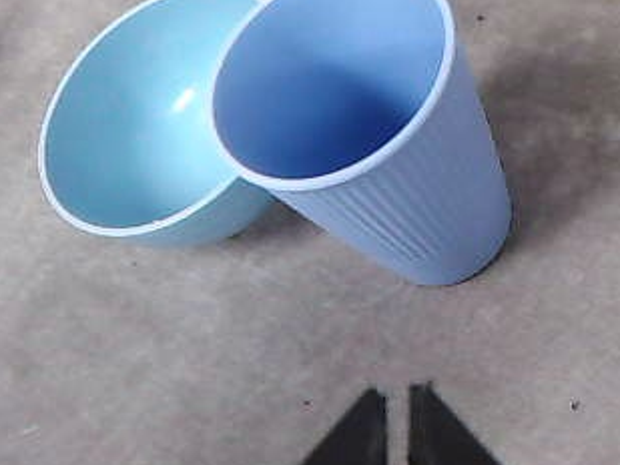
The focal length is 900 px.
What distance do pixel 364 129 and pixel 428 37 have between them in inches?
2.29

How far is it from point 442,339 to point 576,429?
6.0 centimetres

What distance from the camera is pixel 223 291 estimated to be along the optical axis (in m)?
0.39

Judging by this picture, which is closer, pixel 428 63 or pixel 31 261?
pixel 428 63

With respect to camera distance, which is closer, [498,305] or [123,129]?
[498,305]

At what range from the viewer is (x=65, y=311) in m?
0.43

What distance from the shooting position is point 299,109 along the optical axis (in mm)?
312

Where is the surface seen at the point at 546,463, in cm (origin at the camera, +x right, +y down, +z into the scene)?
(7.8, 7.6, 29.4)

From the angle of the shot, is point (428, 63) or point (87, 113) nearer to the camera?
point (428, 63)

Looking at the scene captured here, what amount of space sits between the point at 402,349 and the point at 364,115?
0.291 ft

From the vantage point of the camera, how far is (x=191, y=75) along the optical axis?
1.382ft

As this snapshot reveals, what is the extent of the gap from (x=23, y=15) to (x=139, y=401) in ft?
0.90

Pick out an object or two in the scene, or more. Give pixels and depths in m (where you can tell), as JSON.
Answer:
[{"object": "bowl", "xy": [137, 125], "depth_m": 0.420}, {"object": "cup", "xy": [372, 139]}]

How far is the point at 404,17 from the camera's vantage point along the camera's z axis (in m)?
0.29

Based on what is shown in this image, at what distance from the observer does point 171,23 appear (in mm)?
407

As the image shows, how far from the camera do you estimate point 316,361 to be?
35.3 cm

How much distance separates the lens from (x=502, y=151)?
1.161 feet

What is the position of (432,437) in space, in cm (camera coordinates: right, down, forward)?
(1.4, 2.4, 10.4)
